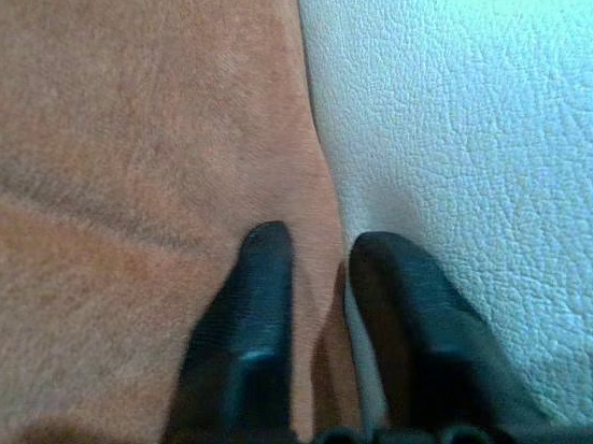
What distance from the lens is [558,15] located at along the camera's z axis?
0.321ft

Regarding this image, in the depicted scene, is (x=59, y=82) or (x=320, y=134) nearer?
(x=59, y=82)

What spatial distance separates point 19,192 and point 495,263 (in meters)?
0.077

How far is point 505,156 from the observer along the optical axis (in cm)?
8.0

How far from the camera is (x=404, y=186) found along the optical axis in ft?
0.348

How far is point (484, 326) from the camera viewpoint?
0.065 meters

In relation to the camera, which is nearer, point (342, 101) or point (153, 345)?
point (153, 345)

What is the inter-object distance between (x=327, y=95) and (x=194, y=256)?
6.7 centimetres

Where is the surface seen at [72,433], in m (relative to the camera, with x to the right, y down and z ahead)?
(-0.032, 0.030, 0.062)

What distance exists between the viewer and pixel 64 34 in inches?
2.54

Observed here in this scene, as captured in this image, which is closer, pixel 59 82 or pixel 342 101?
pixel 59 82

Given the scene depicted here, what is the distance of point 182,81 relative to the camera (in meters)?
0.083

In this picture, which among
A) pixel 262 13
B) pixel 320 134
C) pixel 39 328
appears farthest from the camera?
pixel 320 134

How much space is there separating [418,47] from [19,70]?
81 mm

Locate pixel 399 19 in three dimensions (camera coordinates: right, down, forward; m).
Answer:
(0.025, -0.050, 0.106)

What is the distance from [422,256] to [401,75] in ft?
0.158

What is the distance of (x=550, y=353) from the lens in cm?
7.0

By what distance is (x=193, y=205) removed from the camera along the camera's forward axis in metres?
0.082

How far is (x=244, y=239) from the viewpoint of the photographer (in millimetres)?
95

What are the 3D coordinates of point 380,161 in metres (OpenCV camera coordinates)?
(0.022, -0.016, 0.114)

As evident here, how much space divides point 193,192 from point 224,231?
0.037 ft

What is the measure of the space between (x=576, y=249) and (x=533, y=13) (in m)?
0.065

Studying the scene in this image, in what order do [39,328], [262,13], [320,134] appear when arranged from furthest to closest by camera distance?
[320,134]
[262,13]
[39,328]
